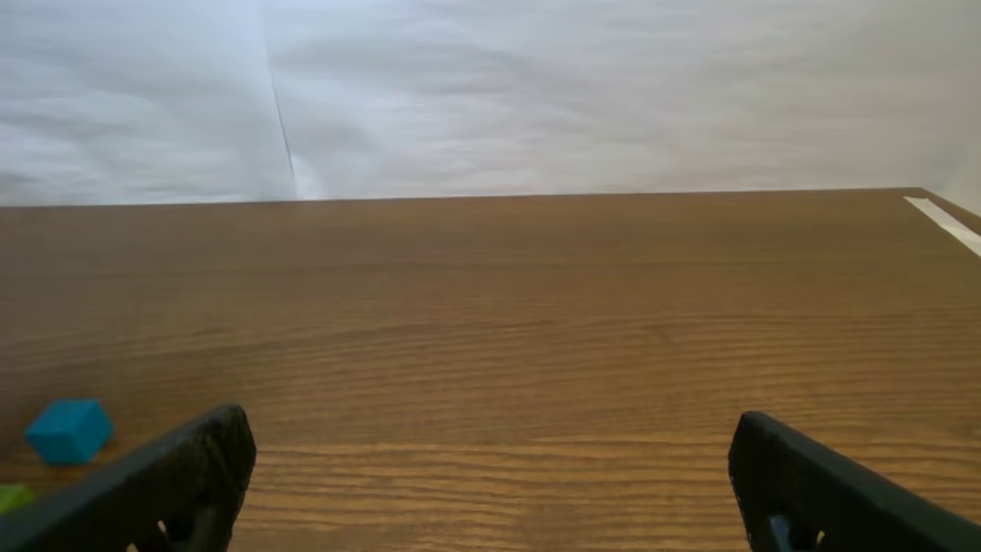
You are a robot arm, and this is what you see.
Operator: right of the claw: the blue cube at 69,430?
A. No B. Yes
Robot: A
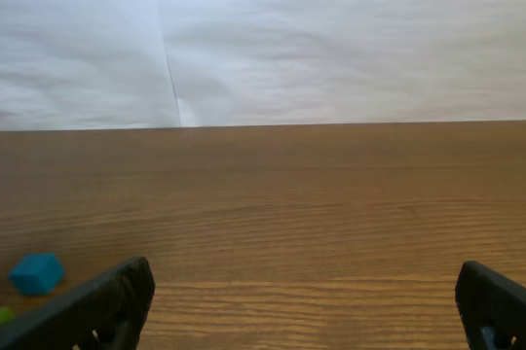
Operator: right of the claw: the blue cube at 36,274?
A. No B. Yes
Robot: A
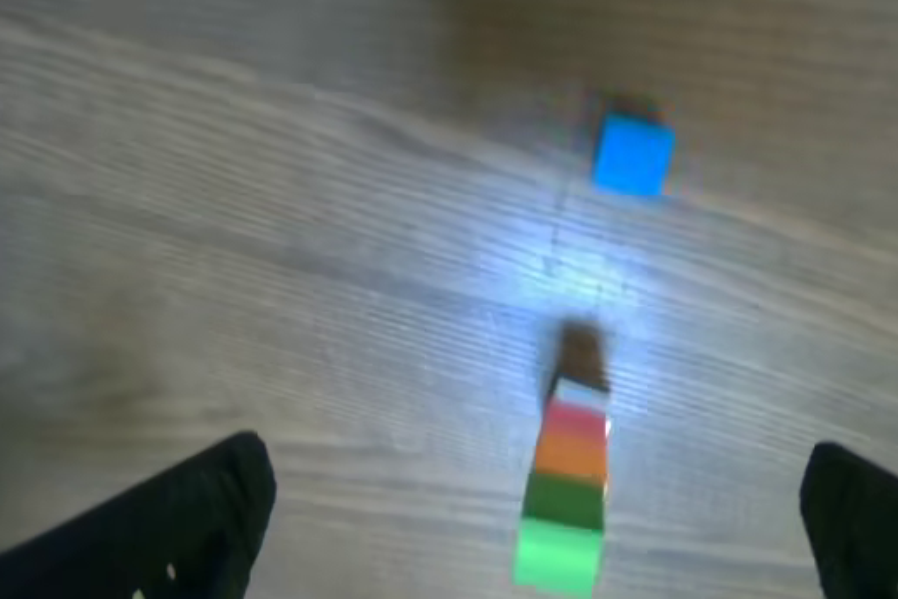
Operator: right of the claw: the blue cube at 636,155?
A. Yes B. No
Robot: A
